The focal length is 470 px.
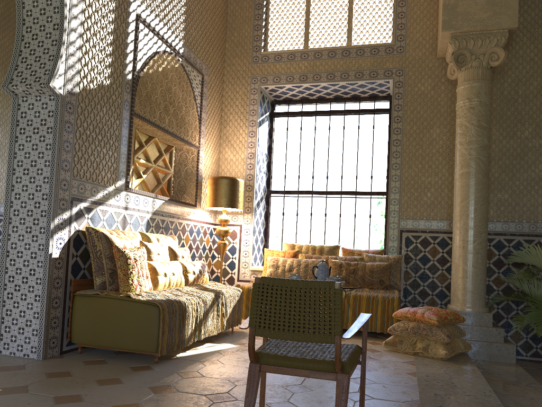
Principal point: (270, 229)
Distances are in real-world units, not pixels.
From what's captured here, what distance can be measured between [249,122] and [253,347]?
7.65 meters

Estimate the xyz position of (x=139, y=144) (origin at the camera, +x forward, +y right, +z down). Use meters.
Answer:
(7.80, -2.18, -1.42)

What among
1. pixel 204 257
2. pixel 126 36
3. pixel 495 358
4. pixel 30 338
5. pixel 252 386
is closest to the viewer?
pixel 252 386

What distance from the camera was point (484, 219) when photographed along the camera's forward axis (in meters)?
8.05

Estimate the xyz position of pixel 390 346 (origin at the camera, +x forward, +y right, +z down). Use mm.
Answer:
(6958, 1772, 1737)

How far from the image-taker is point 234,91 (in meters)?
10.4

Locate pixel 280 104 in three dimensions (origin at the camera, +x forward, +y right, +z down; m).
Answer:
(11.12, 0.23, -2.98)

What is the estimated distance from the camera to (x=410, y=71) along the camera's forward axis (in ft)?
30.7

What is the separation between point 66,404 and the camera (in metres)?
4.00

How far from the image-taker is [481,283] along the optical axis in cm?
799

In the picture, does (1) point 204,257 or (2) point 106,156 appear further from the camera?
(1) point 204,257

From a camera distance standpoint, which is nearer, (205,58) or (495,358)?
(495,358)

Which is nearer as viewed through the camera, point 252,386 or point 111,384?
point 252,386

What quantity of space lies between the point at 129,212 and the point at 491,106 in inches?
254

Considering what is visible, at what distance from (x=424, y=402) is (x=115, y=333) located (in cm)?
352

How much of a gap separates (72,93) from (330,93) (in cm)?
614

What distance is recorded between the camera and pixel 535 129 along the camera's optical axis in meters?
8.68

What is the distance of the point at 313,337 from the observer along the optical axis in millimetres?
3135

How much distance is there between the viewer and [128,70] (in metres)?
6.91

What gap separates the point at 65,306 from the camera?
578 centimetres

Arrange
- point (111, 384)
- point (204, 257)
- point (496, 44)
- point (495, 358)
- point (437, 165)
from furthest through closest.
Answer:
1. point (204, 257)
2. point (437, 165)
3. point (496, 44)
4. point (495, 358)
5. point (111, 384)

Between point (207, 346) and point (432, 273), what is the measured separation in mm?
4760

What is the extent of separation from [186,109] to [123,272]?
406 centimetres
